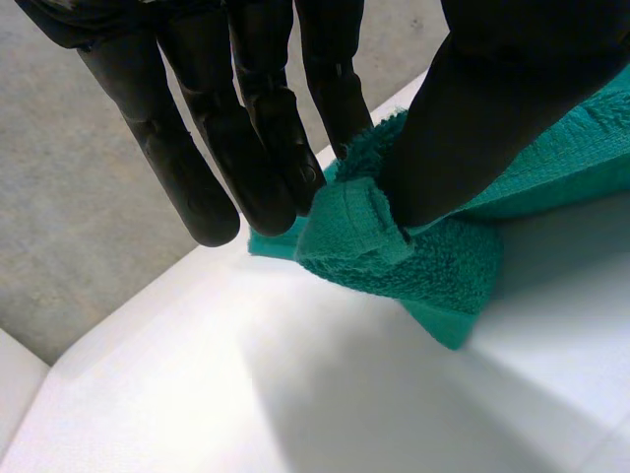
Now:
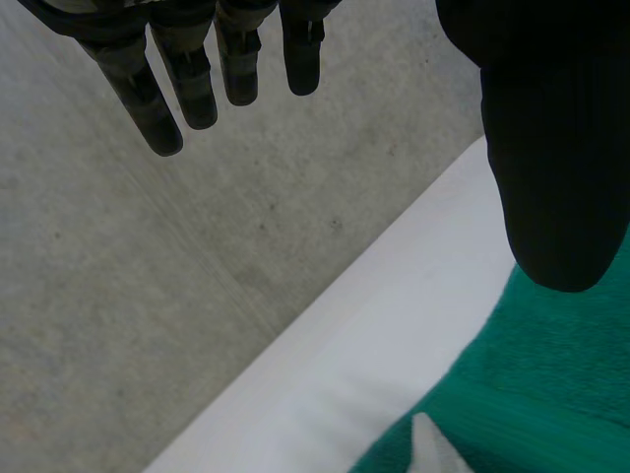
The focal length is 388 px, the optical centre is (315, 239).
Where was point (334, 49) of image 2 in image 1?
out of view
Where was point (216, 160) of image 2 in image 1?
out of view
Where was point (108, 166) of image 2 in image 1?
out of view
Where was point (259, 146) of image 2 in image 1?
out of view
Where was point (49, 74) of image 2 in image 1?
out of view
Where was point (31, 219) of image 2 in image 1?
out of view
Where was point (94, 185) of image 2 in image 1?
out of view
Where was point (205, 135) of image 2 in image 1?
out of view
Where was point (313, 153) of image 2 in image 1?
out of view
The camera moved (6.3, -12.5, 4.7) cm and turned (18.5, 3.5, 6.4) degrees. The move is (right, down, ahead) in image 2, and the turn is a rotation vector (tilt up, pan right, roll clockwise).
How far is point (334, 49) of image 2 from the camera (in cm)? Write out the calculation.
In image 1: out of view, so can't triangulate
Estimated depth ≈ 74.8 cm
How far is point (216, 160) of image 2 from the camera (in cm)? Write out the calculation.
In image 1: out of view, so can't triangulate
Estimated depth ≈ 62.1 cm
